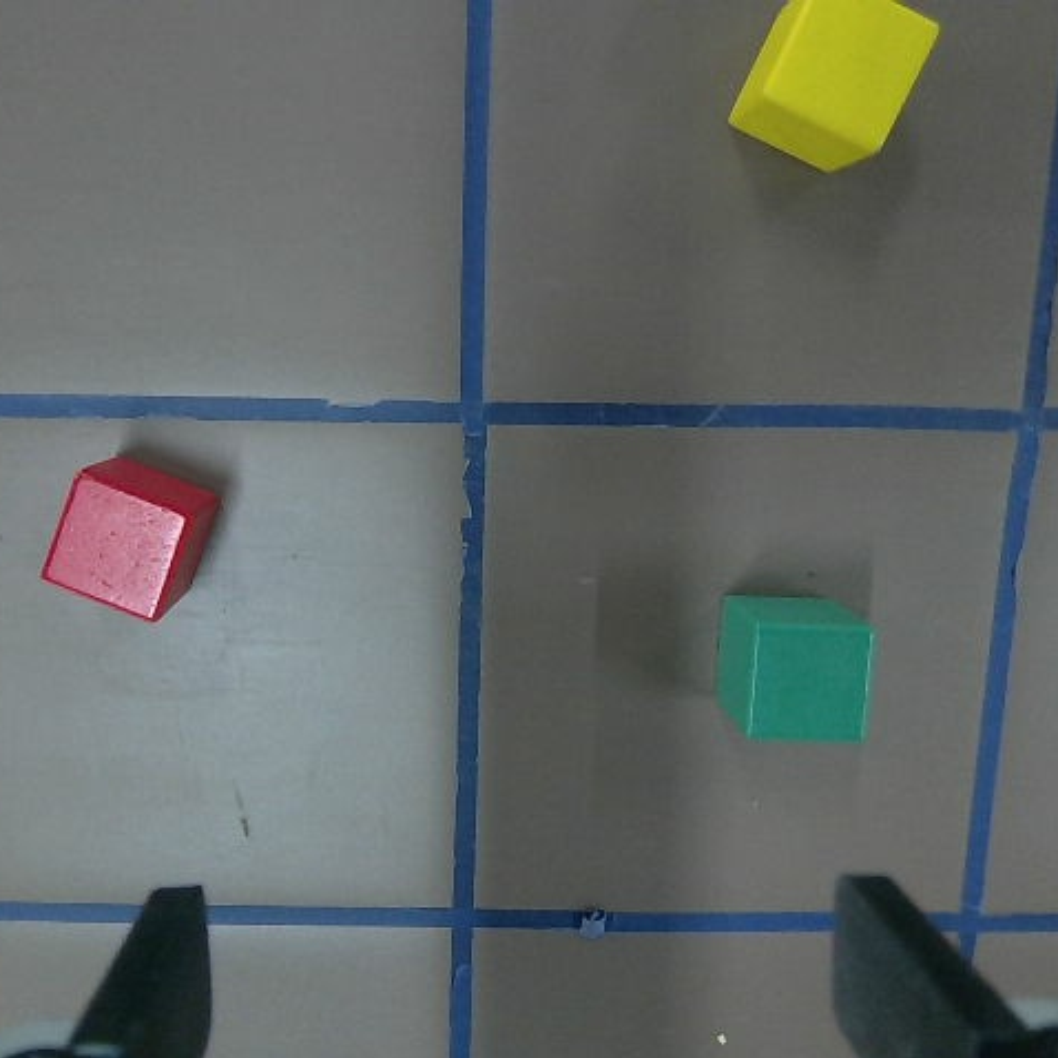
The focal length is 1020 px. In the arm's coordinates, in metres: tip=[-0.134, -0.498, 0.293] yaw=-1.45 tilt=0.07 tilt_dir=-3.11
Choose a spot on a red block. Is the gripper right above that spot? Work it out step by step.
Red block: pixel (133, 525)
Going straight down, the gripper lands at: (465, 547)
Gap right in the picture ≈ -0.134 m
Gap up in the picture ≈ 0.018 m
Picture right, in the arm's axes = (cos(yaw), sin(yaw)) = (cos(-1.45), sin(-1.45)) = (0.121, -0.993)
Picture up, in the arm's axes = (-sin(yaw), cos(yaw)) = (0.993, 0.121)
Move = gap right * picture right + gap up * picture up = -0.134 * (0.121, -0.993) + 0.018 * (0.993, 0.121) = (0.002, 0.135) m
New position = tip + move = (-0.134, -0.498) + (0.002, 0.135) = (-0.132, -0.363) m
Distance to move = sqrt(0.002^2 + 0.135^2) = 0.135 m
Lined up (within 0.02 m)? 0.135 >= 0.02, so no
